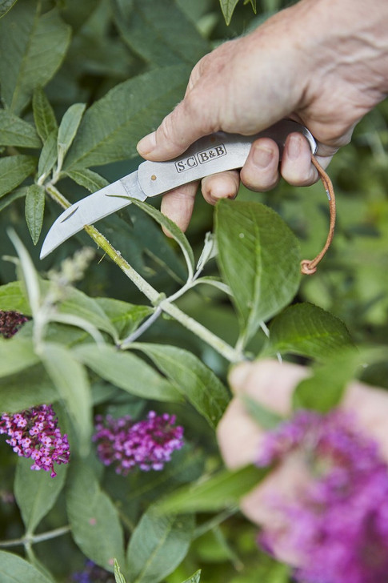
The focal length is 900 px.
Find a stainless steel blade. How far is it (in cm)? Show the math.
Position in the image: (92, 211)
Opposite edges: (40, 254), (138, 180)
Size in pixels = √((138 - 40)² + (254 - 180)²) = 123 px
Real size ≈ 7.4 cm
Depth = focal length · real size / size in pixels = 900 · 7.4 / 123 = 54.1 cm
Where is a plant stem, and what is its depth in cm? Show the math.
Position in the image: (153, 291)
Opposite edges: (46, 187), (234, 362)
Size in pixels = √((234 - 46)² + (362 - 187)²) = 257 px
Real size ≈ 14.5 cm
Depth = focal length · real size / size in pixels = 900 · 14.5 / 257 = 50.8 cm
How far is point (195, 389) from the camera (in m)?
0.469
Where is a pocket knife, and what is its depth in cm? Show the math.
Position in the image: (167, 177)
Opposite edges: (45, 239), (299, 124)
Size in pixels = √((299 - 45)² + (239 - 124)²) = 279 px
Real size ≈ 17.6 cm
Depth = focal length · real size / size in pixels = 900 · 17.6 / 279 = 56.8 cm
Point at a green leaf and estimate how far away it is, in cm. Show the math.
Position in the image: (256, 261)
Opposite edges: (245, 202), (267, 319)
Size in pixels = √((267 - 245)² + (319 - 202)²) = 119 px
Real size ≈ 6.3 cm
Depth = focal length · real size / size in pixels = 900 · 6.3 / 119 = 47.6 cm
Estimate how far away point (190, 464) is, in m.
0.654
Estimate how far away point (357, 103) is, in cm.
56.6
